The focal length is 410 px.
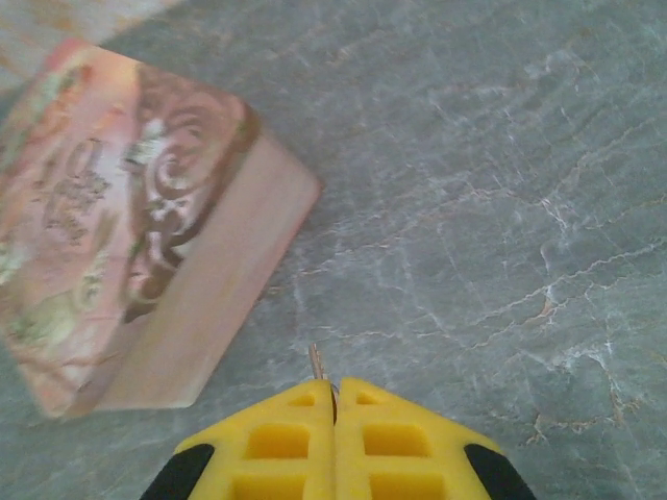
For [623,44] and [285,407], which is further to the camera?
[623,44]

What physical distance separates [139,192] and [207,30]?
0.824 ft

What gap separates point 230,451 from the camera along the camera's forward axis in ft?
0.21

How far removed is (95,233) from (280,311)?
0.11 metres

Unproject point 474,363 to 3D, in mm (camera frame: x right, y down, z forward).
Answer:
(65, 55, 192)

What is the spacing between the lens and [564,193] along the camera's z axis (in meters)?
0.20

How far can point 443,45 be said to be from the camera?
0.26 metres

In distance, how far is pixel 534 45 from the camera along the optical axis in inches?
9.03

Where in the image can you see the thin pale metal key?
(316,360)

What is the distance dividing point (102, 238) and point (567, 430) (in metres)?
0.24

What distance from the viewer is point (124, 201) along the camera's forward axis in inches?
8.39

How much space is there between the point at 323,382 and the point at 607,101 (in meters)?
0.21

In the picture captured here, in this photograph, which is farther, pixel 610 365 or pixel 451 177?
pixel 451 177

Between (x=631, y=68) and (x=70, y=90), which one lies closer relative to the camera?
(x=631, y=68)

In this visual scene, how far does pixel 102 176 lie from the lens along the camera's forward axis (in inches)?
9.03

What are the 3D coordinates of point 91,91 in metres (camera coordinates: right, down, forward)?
(-0.164, -0.103, 0.268)

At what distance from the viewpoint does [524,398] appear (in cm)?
17.9

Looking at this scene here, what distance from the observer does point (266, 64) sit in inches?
13.03
